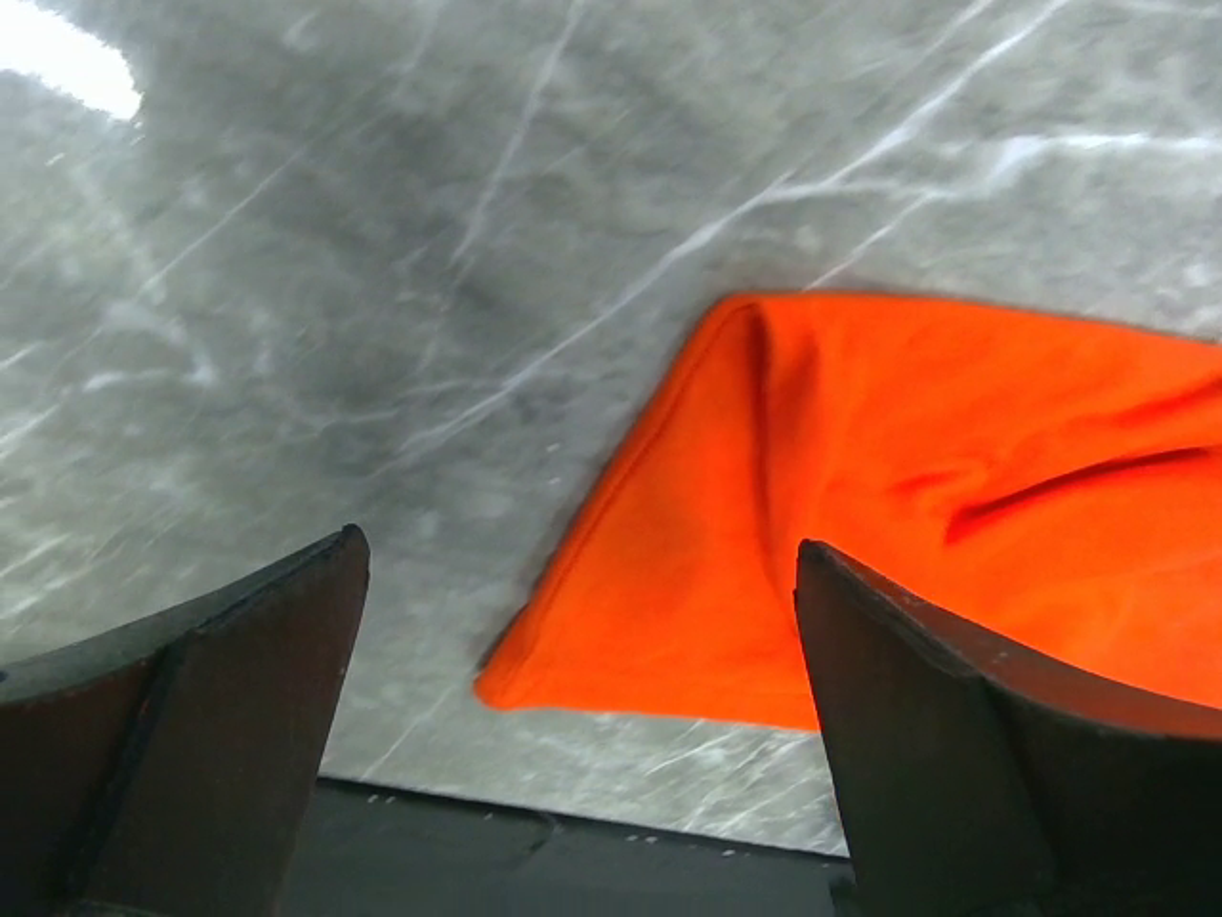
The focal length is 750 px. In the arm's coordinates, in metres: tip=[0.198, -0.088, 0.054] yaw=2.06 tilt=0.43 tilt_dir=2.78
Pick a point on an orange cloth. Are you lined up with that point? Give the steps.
Orange cloth: at (1016, 463)
Where the gripper would land: (524, 431)
Offset right in the picture ≈ 0.155 m
Offset up in the picture ≈ -0.035 m
Picture right, in the arm's axes = (cos(yaw), sin(yaw)) = (cos(2.06), sin(2.06)) = (-0.470, 0.883)
Picture up, in the arm's axes = (-sin(yaw), cos(yaw)) = (-0.883, -0.470)
Move = offset right · picture right + offset up · picture up = 0.155 · (-0.470, 0.883) + (-0.035) · (-0.883, -0.470) = (-0.042, 0.153) m
Target = tip + move = (0.198, -0.088) + (-0.042, 0.153) = (0.156, 0.065) m
Distance to move = √((-0.042)² + 0.153²) = 0.159 m
Lined up (within 0.02 m)? 0.159 ≥ 0.02, so no
